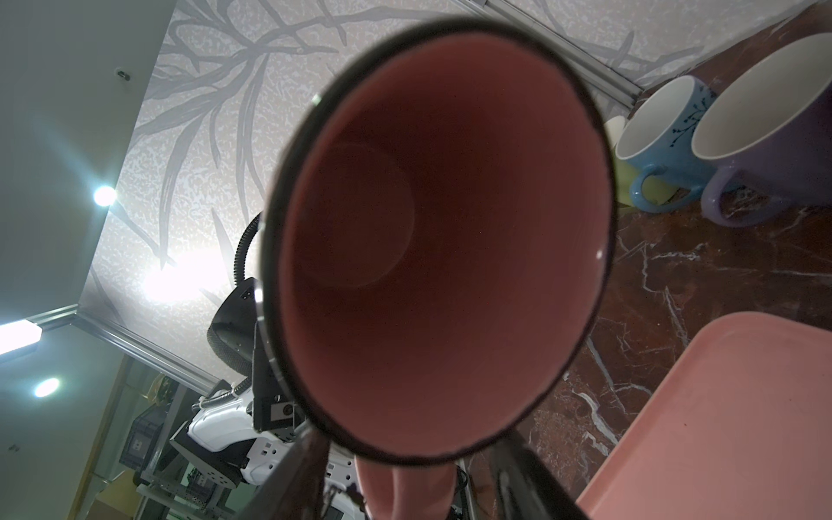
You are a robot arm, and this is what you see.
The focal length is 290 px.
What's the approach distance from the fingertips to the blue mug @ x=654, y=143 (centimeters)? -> I'd say 24 cm.
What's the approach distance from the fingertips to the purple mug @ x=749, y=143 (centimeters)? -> I'd say 19 cm.
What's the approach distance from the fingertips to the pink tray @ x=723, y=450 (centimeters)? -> I'd say 7 cm.
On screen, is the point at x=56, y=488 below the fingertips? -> Yes.
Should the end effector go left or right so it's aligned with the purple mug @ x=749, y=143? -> It's right for the purple mug @ x=749, y=143.
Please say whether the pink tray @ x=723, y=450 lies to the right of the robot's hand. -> yes
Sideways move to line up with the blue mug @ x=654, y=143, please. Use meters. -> 0.24 m right, approximately.
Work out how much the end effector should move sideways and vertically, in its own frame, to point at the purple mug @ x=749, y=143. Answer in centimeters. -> Shift 27 cm right and 6 cm up.
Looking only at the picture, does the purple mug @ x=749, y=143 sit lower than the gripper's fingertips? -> No.
